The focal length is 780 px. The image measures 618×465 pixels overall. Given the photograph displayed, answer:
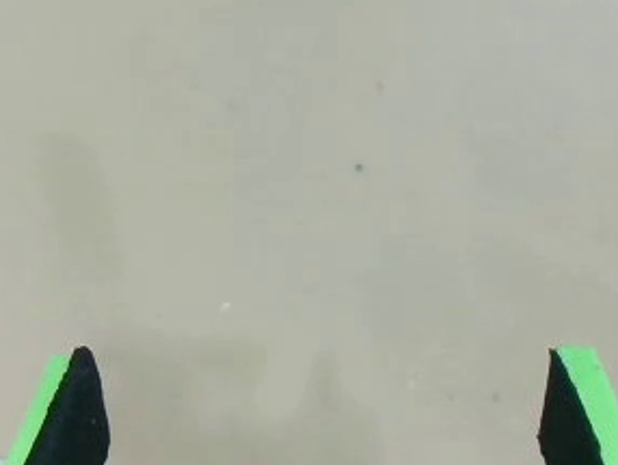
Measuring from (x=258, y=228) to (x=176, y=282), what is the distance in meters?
0.054

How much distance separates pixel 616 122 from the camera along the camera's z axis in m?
0.486

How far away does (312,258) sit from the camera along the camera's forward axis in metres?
0.435

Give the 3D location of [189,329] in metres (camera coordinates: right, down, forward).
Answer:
(-0.064, 0.053, 0.416)

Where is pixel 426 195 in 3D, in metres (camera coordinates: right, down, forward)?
(0.068, -0.021, 0.453)

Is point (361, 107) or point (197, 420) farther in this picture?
point (361, 107)

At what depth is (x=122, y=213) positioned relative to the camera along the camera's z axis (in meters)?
0.422

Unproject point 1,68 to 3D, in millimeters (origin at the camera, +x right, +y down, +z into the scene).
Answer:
(-180, -92, 426)

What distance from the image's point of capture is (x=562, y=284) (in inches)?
17.99

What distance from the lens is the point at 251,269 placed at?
1.406 feet

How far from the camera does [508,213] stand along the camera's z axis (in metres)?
0.460

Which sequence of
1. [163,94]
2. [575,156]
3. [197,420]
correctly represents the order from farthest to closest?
[575,156], [163,94], [197,420]

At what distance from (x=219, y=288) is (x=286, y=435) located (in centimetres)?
8.7

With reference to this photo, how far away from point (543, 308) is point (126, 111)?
268mm

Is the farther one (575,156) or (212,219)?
(575,156)

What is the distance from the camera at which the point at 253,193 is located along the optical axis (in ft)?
1.433

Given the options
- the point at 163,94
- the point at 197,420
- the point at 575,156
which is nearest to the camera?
the point at 197,420

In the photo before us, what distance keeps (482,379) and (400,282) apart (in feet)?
0.242

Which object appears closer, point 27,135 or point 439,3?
point 27,135

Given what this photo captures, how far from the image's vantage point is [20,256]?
408 mm

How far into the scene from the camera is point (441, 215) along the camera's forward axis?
453mm

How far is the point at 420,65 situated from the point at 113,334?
0.240 meters

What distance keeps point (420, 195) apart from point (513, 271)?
0.071 m
